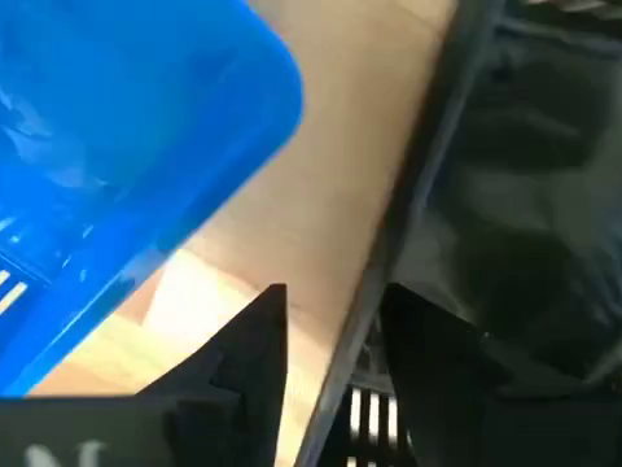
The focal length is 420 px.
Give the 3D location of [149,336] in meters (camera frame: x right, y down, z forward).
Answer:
(-0.068, 0.043, 0.172)

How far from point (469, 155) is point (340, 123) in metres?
0.04

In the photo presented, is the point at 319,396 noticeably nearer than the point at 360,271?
No

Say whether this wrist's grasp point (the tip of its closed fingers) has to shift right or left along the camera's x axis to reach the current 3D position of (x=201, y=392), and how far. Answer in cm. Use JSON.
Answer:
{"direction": "left", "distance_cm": 2.3}

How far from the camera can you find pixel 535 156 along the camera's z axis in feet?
0.39

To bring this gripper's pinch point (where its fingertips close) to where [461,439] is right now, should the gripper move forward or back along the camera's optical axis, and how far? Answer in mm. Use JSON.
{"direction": "back", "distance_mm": 44}

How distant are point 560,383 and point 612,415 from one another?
2.4 centimetres

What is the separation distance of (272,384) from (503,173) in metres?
0.09

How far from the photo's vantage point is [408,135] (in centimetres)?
11.8

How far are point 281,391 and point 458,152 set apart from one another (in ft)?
0.26

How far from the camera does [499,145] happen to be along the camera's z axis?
0.388 feet

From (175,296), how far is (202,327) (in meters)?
0.02

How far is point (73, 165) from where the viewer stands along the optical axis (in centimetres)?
13.2

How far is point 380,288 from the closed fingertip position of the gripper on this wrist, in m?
0.04

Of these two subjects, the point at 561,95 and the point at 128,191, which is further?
the point at 128,191

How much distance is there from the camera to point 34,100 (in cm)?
12.1

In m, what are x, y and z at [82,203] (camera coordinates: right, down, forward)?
(-0.078, -0.010, 0.139)

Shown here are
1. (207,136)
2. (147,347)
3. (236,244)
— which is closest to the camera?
(207,136)

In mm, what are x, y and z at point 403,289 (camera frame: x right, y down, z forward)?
(22, 13, 99)

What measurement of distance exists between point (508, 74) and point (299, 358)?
0.410 ft

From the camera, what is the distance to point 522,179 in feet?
0.40

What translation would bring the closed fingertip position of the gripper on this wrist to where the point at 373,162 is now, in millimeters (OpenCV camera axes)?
(10, -39, 13)

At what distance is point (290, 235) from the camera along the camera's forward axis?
138 mm

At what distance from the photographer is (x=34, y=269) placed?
15.8cm

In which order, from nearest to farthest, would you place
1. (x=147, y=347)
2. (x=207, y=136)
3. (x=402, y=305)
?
1. (x=402, y=305)
2. (x=207, y=136)
3. (x=147, y=347)

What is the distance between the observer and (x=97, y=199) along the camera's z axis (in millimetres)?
138

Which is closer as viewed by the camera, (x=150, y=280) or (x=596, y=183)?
(x=596, y=183)
